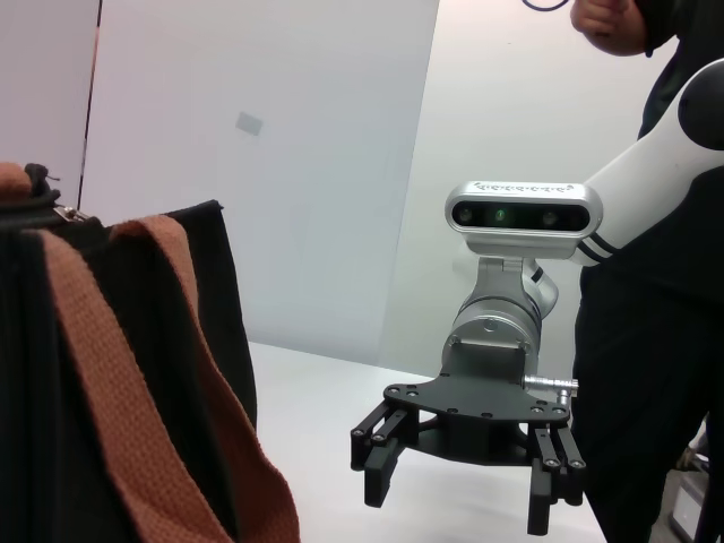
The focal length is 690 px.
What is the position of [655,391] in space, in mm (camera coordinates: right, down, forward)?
(401, 156, 927)

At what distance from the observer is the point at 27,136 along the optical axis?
0.732 metres

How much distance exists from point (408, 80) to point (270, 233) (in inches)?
9.61

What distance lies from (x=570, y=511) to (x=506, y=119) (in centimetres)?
146.8

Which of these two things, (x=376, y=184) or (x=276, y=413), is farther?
(x=376, y=184)

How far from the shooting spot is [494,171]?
6.101 feet

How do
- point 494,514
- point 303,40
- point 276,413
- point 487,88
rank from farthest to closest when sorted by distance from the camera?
1. point 487,88
2. point 303,40
3. point 276,413
4. point 494,514

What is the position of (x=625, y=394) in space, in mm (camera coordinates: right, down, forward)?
(368, 163, 945)

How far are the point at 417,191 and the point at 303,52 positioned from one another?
3.661 ft

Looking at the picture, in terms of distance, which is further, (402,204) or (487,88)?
(487,88)

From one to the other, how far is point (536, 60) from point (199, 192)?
1270mm

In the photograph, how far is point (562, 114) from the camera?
1.829 m

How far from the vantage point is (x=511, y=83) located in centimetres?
182.6

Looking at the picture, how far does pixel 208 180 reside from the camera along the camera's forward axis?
0.831m

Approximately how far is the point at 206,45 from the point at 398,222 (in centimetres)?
30.5

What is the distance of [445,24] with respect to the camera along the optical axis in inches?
71.73

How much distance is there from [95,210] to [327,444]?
453mm

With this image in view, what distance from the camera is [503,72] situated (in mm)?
1824

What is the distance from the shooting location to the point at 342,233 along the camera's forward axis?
32.97 inches

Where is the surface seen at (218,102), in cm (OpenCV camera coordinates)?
(-16.0, -20.4, 81.7)

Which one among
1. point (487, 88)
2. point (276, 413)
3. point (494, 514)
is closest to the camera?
point (494, 514)

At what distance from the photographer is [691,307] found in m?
0.886

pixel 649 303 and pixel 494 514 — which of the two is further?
pixel 649 303
